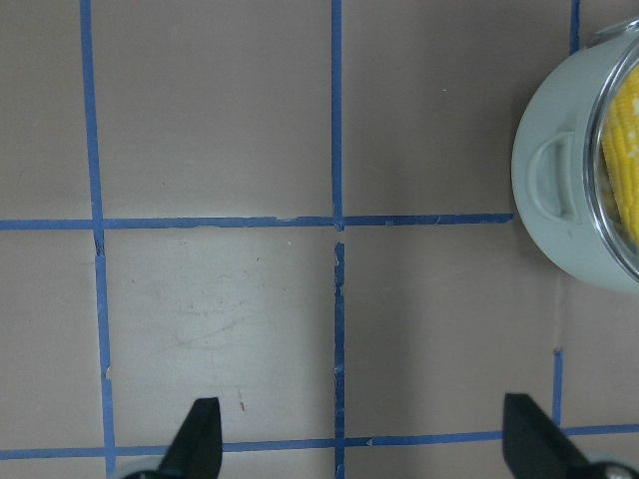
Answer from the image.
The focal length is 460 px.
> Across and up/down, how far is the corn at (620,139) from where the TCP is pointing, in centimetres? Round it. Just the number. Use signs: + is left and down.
[-24, -12]
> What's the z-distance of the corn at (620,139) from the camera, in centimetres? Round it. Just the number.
40
